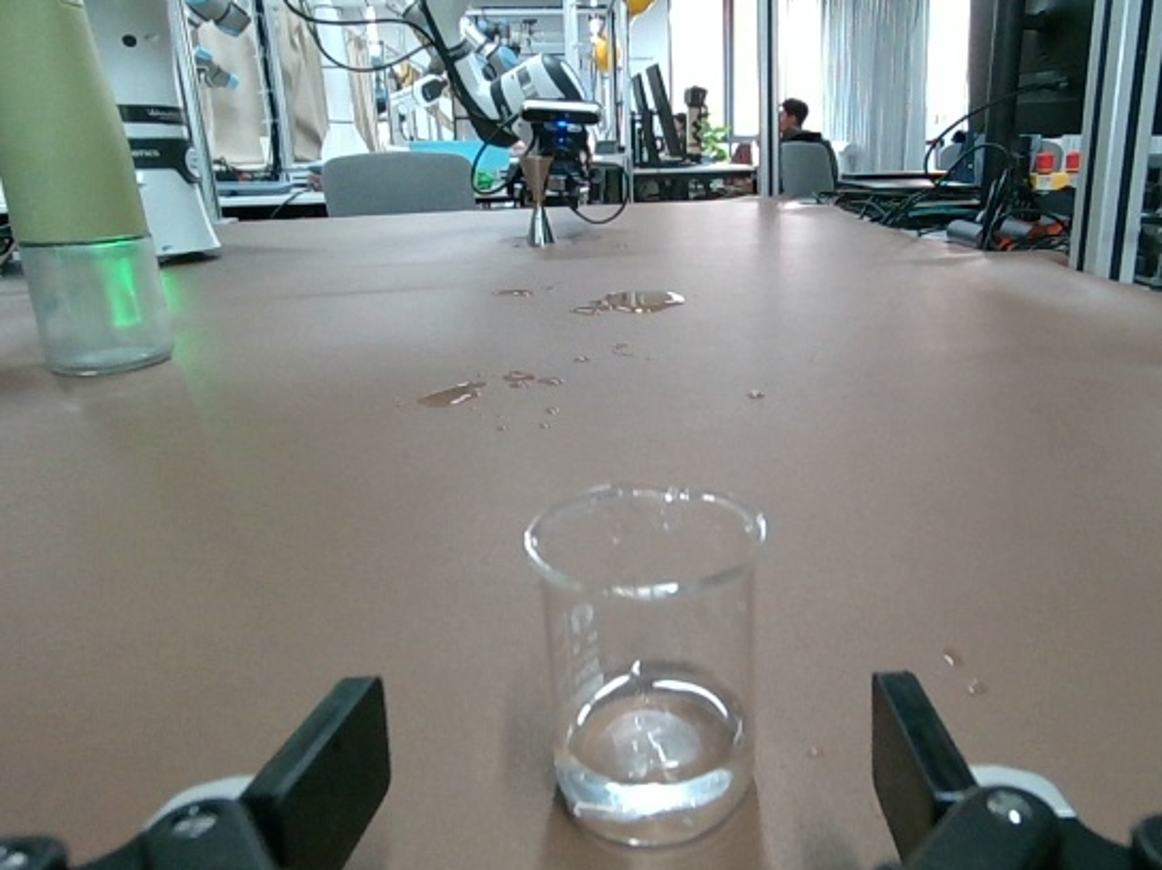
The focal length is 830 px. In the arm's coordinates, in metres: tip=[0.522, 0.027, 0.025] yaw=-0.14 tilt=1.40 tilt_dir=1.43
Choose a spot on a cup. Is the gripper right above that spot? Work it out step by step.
Cup: at (647, 570)
Where the gripper would land: (637, 812)
Offset right in the picture ≈ -0.002 m
Offset up in the picture ≈ 0.104 m
Picture right, in the arm's axes = (cos(yaw), sin(yaw)) = (cos(-0.14), sin(-0.14)) = (0.990, -0.140)
Picture up, in the arm's axes = (-sin(yaw), cos(yaw)) = (0.140, 0.990)
Move = offset right × picture right + offset up × picture up = -0.002 × (0.990, -0.140) + 0.104 × (0.140, 0.990) = (0.013, 0.103) m
New position = tip + move = (0.522, 0.027) + (0.013, 0.103) = (0.535, 0.130) m
Length of the move = √(0.013² + 0.103²) = 0.104 m
Lined up (within 0.02 m)? 0.104 ≥ 0.02, so no
